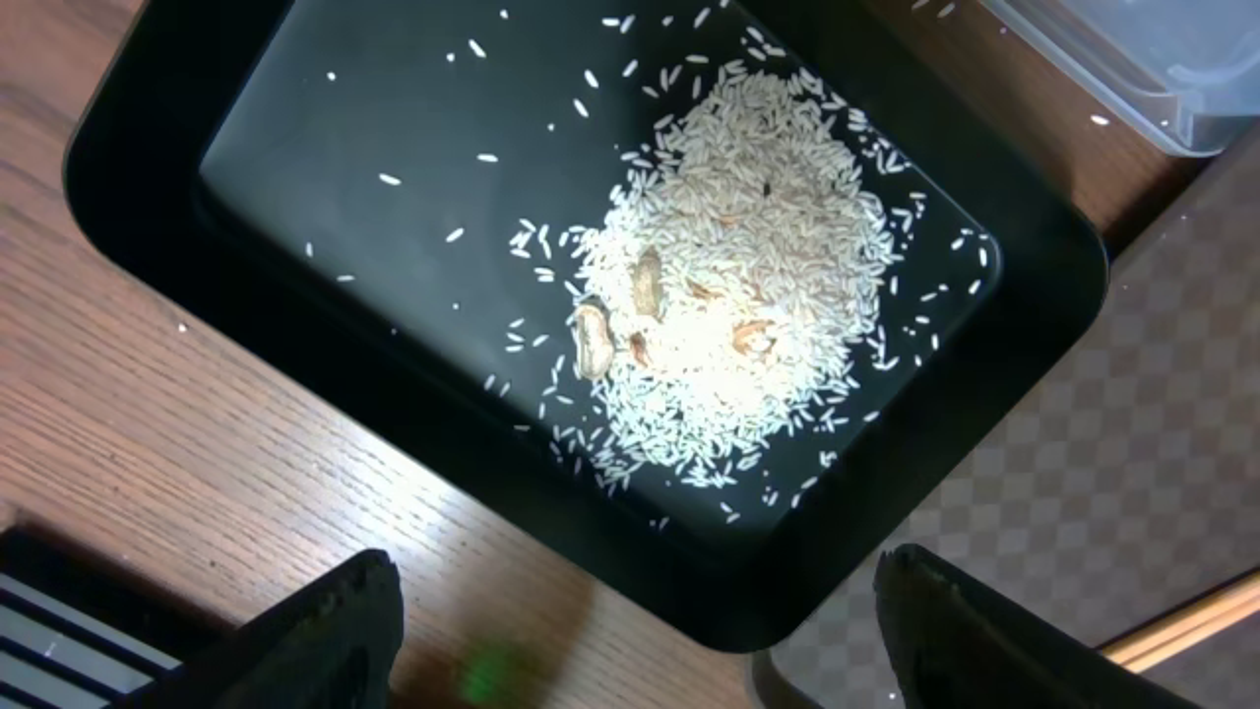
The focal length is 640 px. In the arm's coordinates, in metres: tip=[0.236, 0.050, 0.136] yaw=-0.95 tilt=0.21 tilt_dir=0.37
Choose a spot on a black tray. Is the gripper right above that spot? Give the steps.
Black tray: pixel (203, 207)
Going straight down, the gripper lands at: (612, 349)
Gap right in the picture: about -0.140 m
Gap up in the picture: about 0.050 m
Picture right, in the arm's axes = (cos(yaw), sin(yaw)) = (cos(-0.95), sin(-0.95)) = (0.582, -0.813)
Picture up, in the arm's axes = (-sin(yaw), cos(yaw)) = (0.813, 0.582)
Move = gap right * picture right + gap up * picture up = -0.140 * (0.582, -0.813) + 0.050 * (0.813, 0.582) = (-0.041, 0.143) m
Target = tip + move = (0.236, 0.050) + (-0.041, 0.143) = (0.195, 0.193) m
Length of the move = sqrt((-0.041)^2 + 0.143^2) = 0.149 m
Lined up (within 0.02 m)? 0.149 >= 0.02, so no
